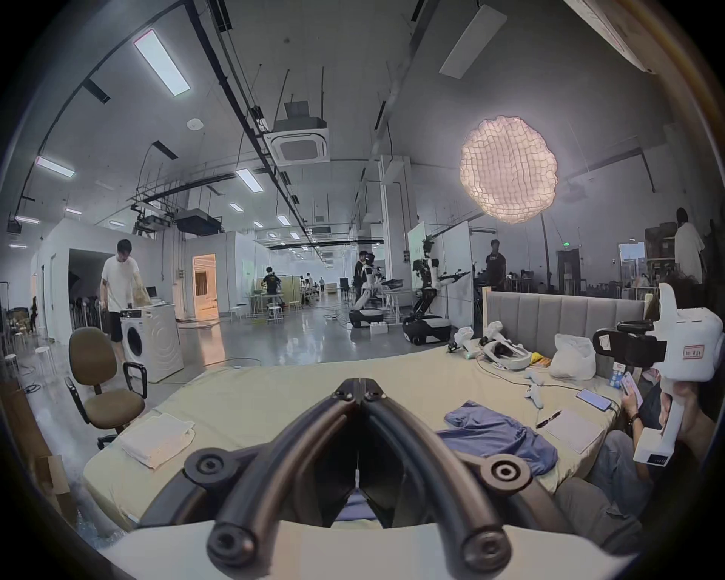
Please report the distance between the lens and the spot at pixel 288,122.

Roughly 2548 millimeters

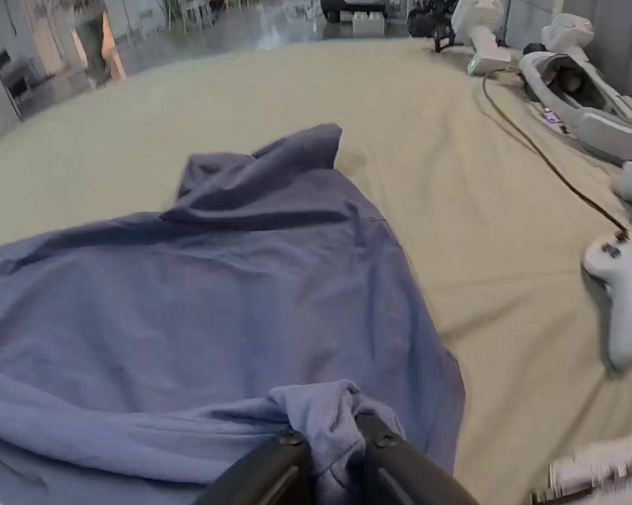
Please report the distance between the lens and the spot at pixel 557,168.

Roughly 317 millimeters

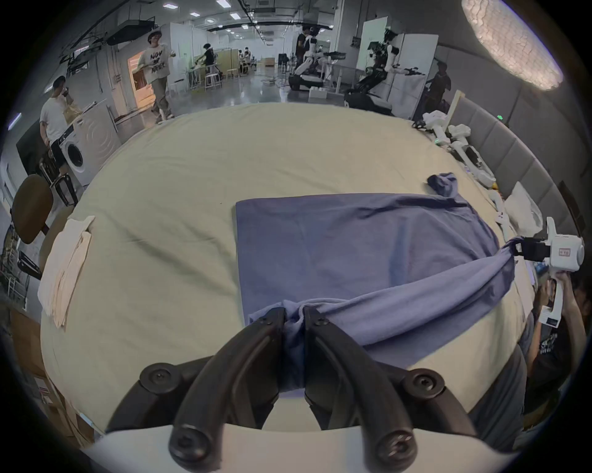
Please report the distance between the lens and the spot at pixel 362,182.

Roughly 338 millimeters

